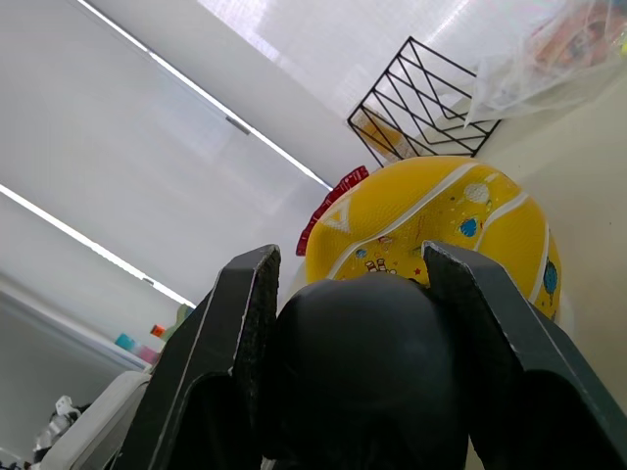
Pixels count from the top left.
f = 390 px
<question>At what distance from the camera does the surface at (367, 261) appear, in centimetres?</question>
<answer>26.3 cm from the camera.</answer>
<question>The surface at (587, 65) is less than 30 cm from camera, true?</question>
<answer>no</answer>
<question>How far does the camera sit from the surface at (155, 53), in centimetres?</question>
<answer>Roughly 100.9 cm.</answer>
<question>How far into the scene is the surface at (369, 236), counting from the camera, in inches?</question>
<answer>The depth is 9.8 in.</answer>
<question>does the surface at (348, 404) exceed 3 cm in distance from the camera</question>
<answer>yes</answer>
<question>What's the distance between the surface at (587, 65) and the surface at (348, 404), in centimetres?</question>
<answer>About 44.0 cm apart.</answer>
